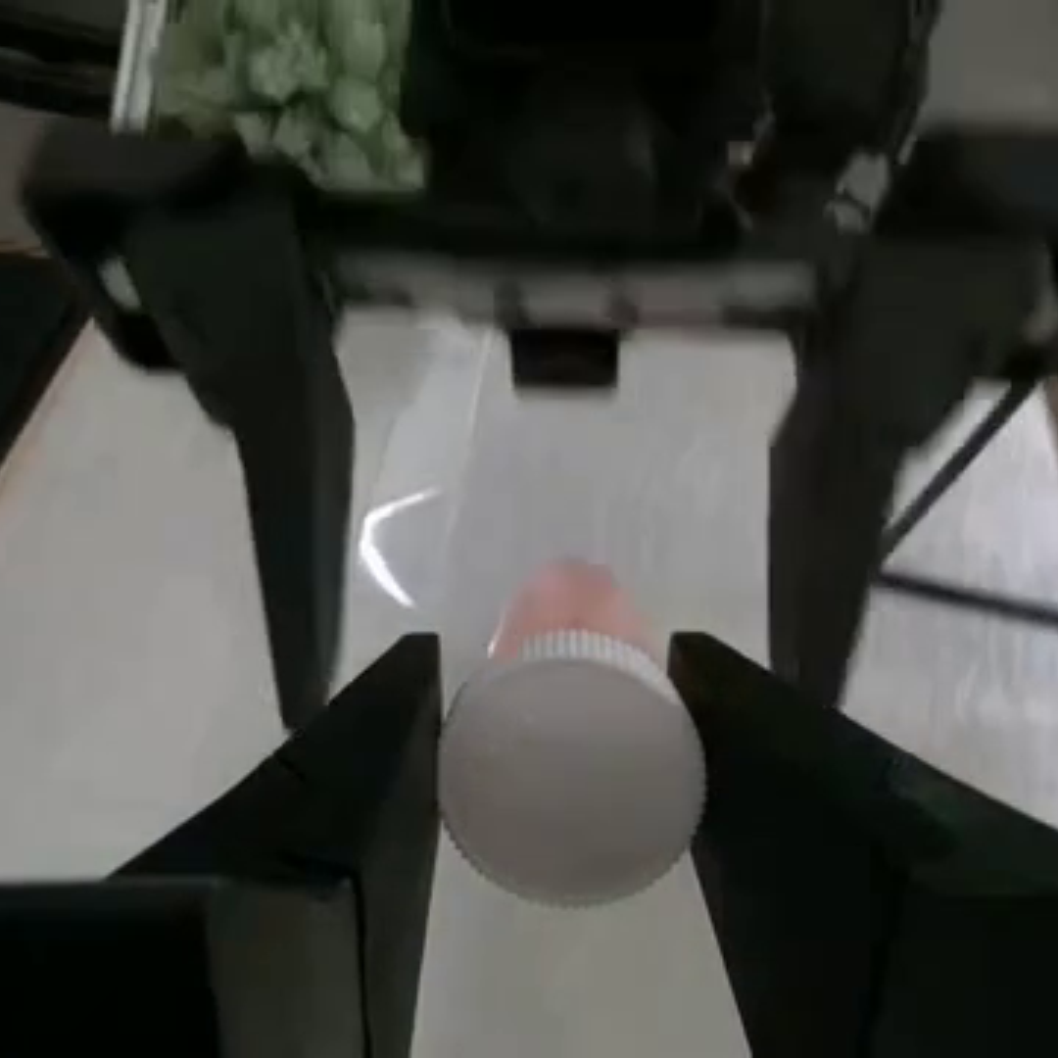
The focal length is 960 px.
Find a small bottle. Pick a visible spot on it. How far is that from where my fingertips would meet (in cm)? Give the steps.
Where the fingertips would meet: pixel (583, 692), depth ≈ 10.9 cm
Small bottle: pixel (568, 759), depth ≈ 8.1 cm
Forward = object depth - fingertip depth = 8.1 - 10.9 = -2.8 cm
Right of the fingertips ≈ -0.4 cm
Down from the fingertips ≈ 0.1 cm
Distance = √(forward² + right² + down²) = √((-2.8)² + (-0.4)² + 0.1²) = 2.8 cm
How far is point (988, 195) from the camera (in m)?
0.133
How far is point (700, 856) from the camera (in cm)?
9.5
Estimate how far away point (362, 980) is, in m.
0.064
